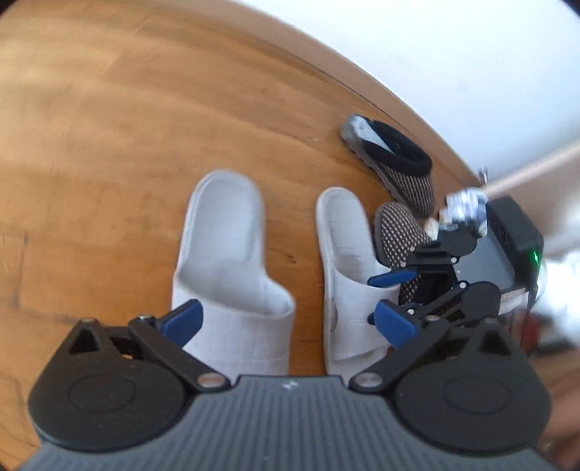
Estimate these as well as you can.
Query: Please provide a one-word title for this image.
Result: Slippers
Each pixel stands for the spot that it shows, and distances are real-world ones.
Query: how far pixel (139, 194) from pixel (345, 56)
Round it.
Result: Roughly 49 cm.
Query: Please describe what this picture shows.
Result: A black gripper with blue fingertips is positioned over a pair of white slippers on a wooden surface, with darker footwear and another gripper-like device to the right.
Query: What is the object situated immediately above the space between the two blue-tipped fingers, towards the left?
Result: It is a white open-toed slipper.
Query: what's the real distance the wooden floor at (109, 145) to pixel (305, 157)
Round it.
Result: 27 cm or so.
